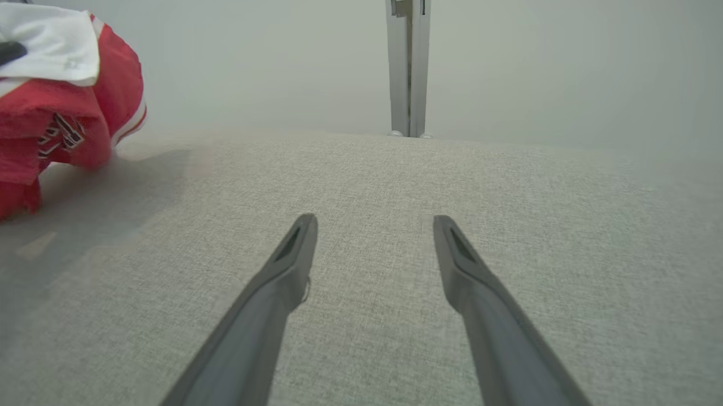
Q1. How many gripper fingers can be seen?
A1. Two

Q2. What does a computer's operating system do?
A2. It manages the computer's hardware and lets other programs run.

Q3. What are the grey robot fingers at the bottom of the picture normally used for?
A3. Gripping and picking up objects

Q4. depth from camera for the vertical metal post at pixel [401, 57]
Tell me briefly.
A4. I'd estimate 22.3 in.

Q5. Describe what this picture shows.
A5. Two grey gripper fingers reach over a mostly empty, pale textured surface, with a bunched red and white cloth item at the left and an upright metal post at the back.

